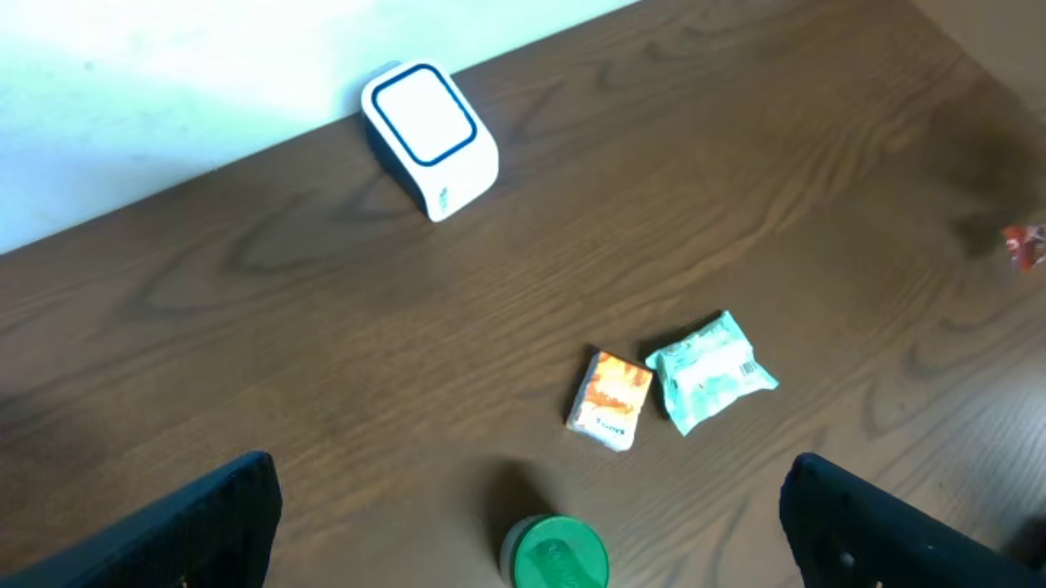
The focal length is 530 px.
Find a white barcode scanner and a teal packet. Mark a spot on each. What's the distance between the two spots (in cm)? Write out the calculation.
White barcode scanner: at (430, 139), depth ≈ 48.0 cm
Teal packet: at (710, 373), depth ≈ 49.0 cm
Difference across the image ≈ 33.3 cm
Depth difference = 49.0 - 48.0 = 1.0 cm
Total distance = √(difference across the image² + depth difference²) = √(33.3² + 1.0²) = 33.3 cm
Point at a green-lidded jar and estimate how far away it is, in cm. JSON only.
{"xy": [553, 552], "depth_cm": 35.8}
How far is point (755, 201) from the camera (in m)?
0.605
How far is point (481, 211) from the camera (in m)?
0.541
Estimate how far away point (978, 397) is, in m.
0.557
